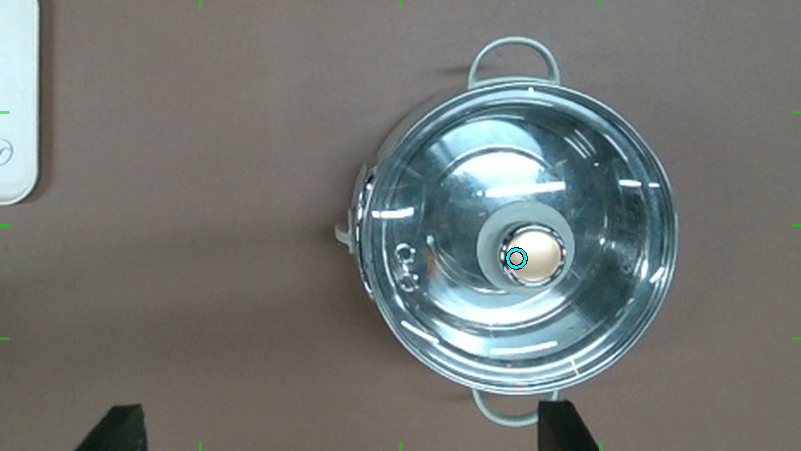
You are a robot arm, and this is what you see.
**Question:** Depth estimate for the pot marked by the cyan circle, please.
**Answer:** approx. 0.466 meters

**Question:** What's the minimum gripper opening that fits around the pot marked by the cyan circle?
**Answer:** approx. 0.246 meters

